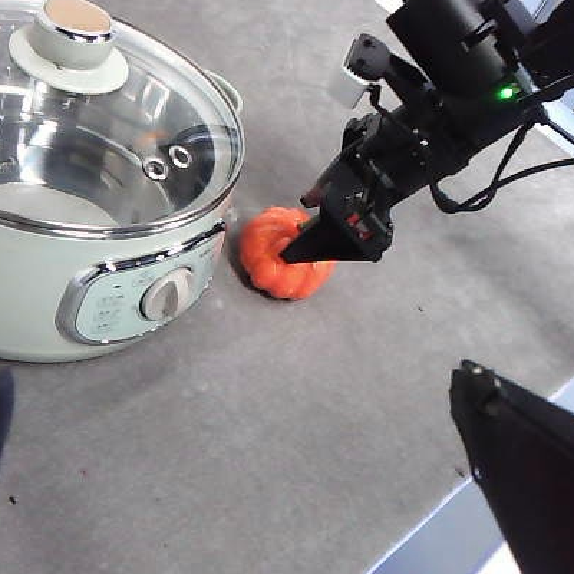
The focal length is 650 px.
Q1. In terms of depth, which comes first from the camera: the orange pumpkin at pixel (271, 230) or the knob at pixel (165, 299)? Tell me briefly.
A1. The knob, by the look of it.

Q2. Do you know how wide the knob at pixel (165, 299) is in centimetres? Tell me briefly.
A2. Around 3.6 centimetres, I'd say.

Q3. Tell me the distance between the pot at pixel (42, 160) and the lid at pixel (128, 145). Measure in centimetres. Tell me briefly.
A3. Around 7.2 centimetres, point to point.

Q4. Range to the pot at pixel (42, 160) in centimetres? Tell me briefly.
A4. Its depth is about 52.3 centimetres.

